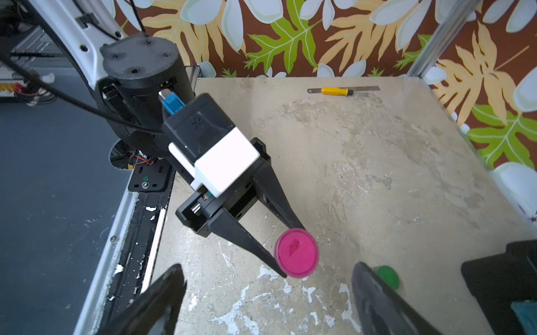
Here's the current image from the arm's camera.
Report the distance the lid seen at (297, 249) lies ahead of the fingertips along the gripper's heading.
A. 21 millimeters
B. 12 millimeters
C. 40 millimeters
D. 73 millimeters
C
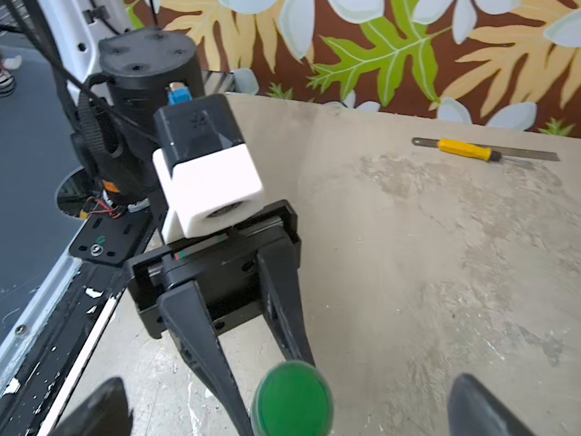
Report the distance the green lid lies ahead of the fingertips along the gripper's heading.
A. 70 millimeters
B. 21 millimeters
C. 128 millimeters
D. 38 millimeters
D
